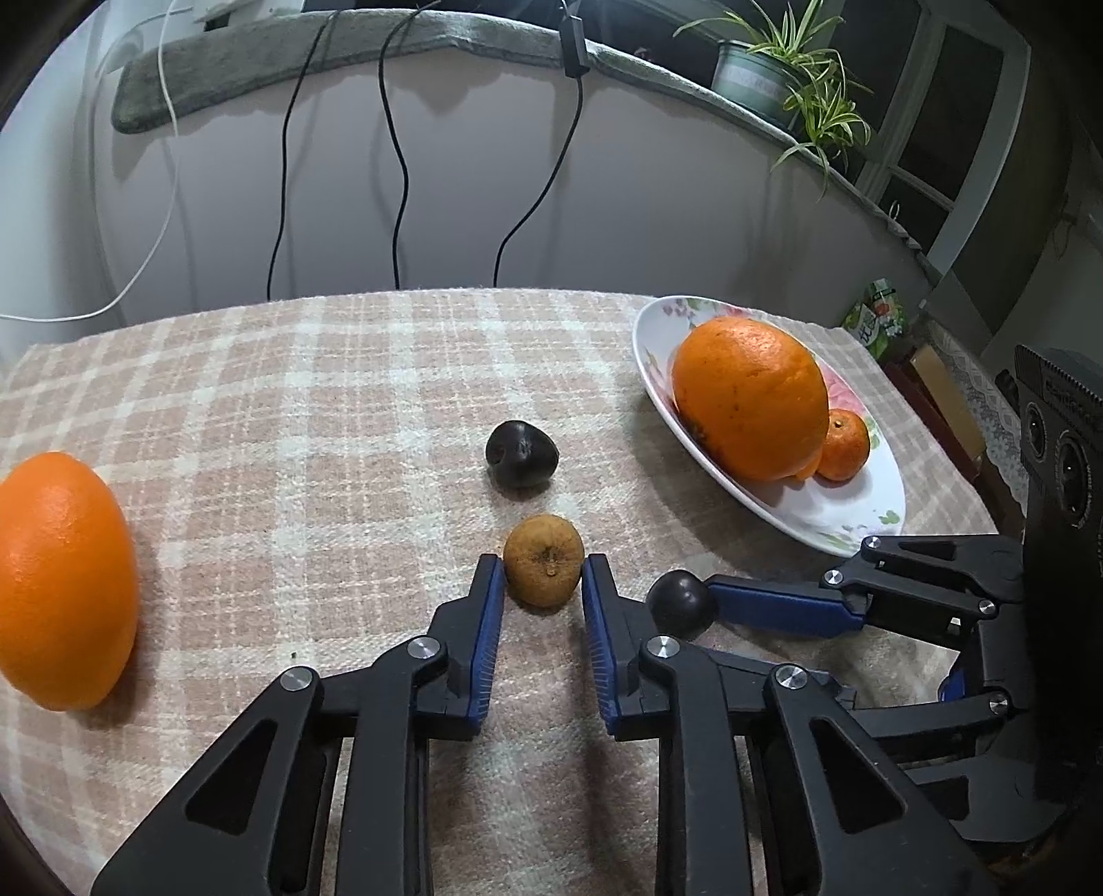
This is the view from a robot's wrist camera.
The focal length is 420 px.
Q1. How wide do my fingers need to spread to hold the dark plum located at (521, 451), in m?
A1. I'd estimate 0.026 m.

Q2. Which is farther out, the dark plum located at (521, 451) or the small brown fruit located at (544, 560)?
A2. The dark plum, by depth.

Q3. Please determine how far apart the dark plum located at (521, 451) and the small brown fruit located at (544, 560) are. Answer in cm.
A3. ~4.2 cm

